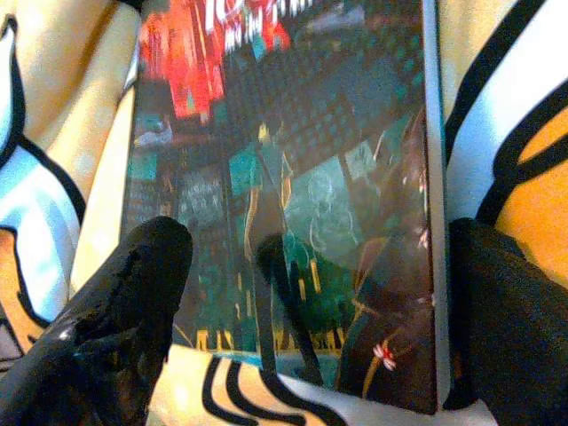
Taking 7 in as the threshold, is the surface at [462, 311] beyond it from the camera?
Nope.
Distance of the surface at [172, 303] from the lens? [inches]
3.2
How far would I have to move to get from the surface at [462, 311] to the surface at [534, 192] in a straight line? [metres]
0.035
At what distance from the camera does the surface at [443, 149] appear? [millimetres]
86
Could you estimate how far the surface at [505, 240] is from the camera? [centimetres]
7.9
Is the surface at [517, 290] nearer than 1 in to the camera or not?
Nope.
